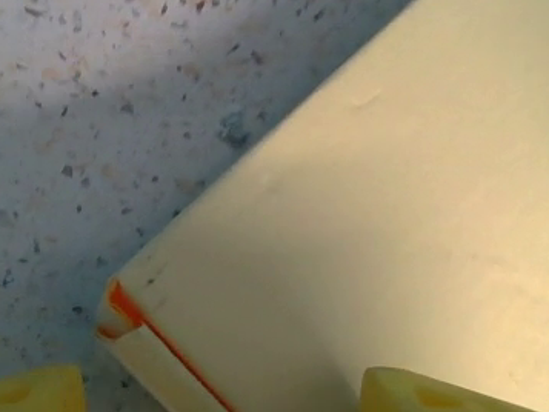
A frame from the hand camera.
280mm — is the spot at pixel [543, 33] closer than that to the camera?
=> Yes.
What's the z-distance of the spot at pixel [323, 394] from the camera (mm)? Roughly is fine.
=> 100
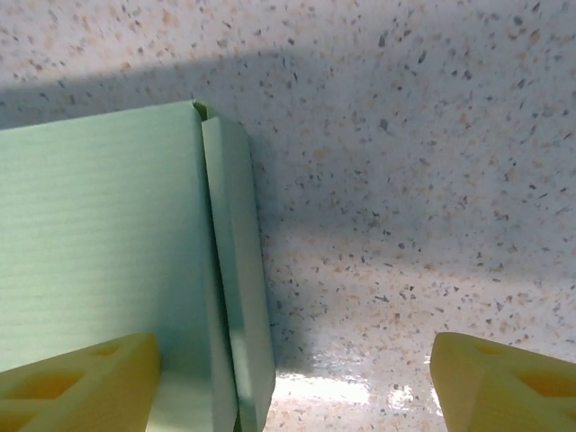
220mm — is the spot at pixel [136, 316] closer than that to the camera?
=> Yes.
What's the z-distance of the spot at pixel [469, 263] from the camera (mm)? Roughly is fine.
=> 136
